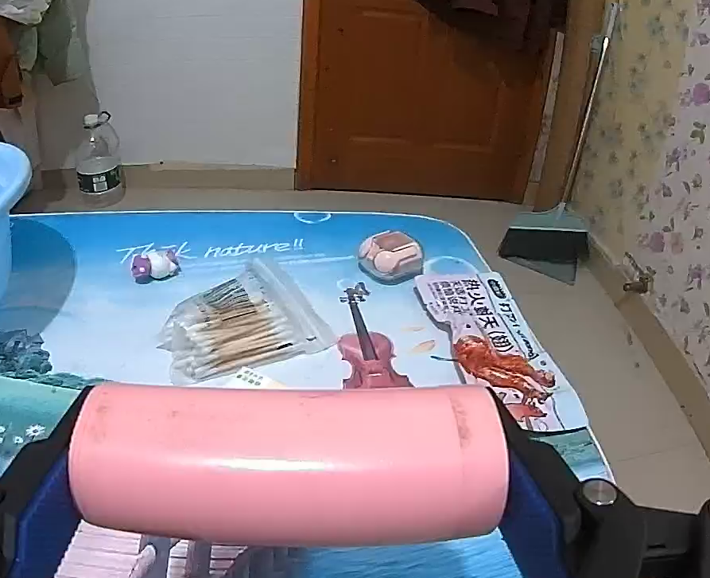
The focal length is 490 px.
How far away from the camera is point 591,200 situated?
5.006 ft

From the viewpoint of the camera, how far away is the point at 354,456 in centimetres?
8.9

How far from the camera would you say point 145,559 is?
174 millimetres

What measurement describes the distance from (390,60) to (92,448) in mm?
1641

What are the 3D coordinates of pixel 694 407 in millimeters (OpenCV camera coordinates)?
(875, 309, 996)

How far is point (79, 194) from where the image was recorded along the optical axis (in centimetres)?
156.7

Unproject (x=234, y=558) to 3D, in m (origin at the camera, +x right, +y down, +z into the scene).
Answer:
(-0.048, 0.118, 0.184)

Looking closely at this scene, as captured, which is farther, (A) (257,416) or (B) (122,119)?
(B) (122,119)

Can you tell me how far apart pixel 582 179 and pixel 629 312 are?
1.726ft

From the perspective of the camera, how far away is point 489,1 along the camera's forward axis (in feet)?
3.969

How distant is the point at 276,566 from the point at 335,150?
162.0cm

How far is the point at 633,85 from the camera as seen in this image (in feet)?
4.051

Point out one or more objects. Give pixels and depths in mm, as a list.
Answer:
- small purple toy (154, 265): 337 mm
- pink cylinder (286, 466): 87 mm
- round pink case (389, 256): 364 mm
- printed table (96, 338): 282 mm
- snack packet (492, 338): 324 mm

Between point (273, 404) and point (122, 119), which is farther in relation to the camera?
point (122, 119)

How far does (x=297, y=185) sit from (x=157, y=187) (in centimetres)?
52.1

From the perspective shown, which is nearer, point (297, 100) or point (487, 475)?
point (487, 475)

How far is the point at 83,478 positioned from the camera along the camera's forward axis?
3.16 inches

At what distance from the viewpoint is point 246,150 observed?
1.661 metres
